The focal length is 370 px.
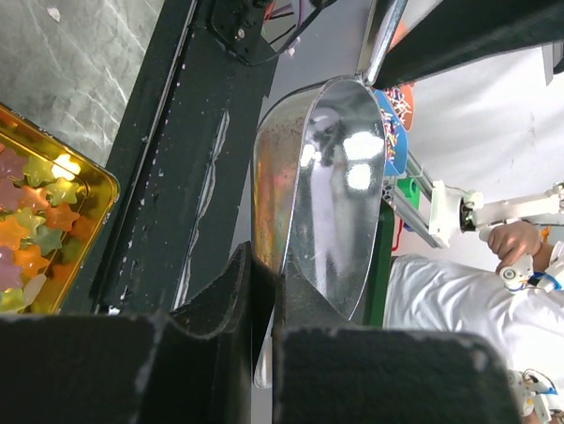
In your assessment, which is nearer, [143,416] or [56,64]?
[143,416]

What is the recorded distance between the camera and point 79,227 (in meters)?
0.26

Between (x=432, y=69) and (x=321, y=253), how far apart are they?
0.09 m

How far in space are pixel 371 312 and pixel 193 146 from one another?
1.620 ft

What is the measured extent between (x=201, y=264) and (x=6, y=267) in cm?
16.9

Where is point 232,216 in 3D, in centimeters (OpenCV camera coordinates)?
(-5.5, 0.5, 40.9)

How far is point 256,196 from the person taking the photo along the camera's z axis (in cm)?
12.1

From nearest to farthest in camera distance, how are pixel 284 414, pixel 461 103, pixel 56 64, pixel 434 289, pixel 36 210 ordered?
pixel 284 414 < pixel 36 210 < pixel 56 64 < pixel 434 289 < pixel 461 103

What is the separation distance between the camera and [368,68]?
13.0 cm

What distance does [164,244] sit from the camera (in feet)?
1.12

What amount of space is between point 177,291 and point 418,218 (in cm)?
67.4

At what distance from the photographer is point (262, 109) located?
45.3 cm

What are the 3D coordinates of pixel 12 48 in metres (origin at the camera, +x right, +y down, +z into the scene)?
(-0.185, -0.112, 0.250)

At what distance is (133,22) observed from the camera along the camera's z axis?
1.054ft

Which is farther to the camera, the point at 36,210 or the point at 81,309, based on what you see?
the point at 81,309

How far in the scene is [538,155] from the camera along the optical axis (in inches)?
51.53

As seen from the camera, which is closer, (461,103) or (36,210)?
(36,210)

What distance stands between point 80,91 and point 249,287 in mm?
263

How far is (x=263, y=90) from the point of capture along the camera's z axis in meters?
0.45

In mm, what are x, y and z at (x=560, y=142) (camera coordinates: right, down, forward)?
(947, -237, 1223)

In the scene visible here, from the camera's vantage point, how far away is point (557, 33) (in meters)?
0.12

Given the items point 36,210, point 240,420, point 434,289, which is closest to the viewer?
point 240,420

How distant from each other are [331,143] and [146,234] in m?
0.23
